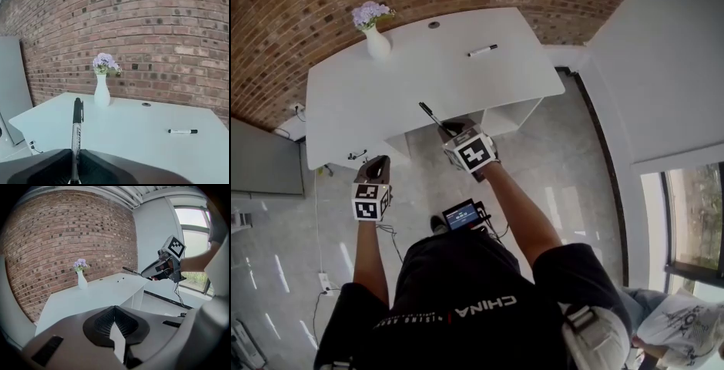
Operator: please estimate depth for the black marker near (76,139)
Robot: About 11.3 cm
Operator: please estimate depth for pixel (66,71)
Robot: About 94.5 cm
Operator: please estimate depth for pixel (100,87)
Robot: About 65.0 cm
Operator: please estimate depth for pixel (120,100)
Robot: About 79.0 cm
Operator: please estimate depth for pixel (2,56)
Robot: About 73.7 cm
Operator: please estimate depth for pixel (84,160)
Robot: About 8.9 cm
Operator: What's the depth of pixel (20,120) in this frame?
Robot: About 44.2 cm
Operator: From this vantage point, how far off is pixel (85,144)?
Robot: About 36.7 cm
